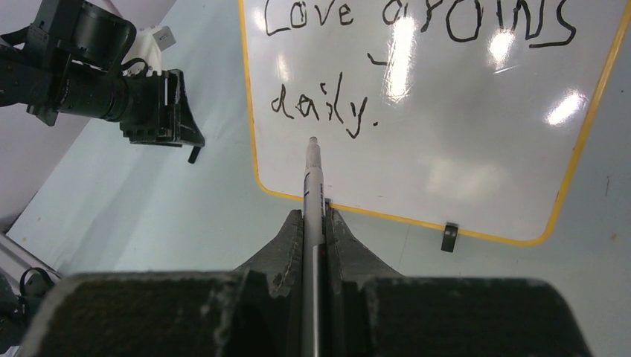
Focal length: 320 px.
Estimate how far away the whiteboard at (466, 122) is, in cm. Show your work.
Actual size: about 34.8 cm
Edges: (251, 122), (591, 122)
Apparent size = 591 - 251 = 340 px
Distance from the camera = focal length * actual size / apparent size = 320 * 34.8 / 340 = 32.8 cm
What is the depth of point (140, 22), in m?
0.755
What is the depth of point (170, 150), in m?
0.560
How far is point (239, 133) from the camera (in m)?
0.533
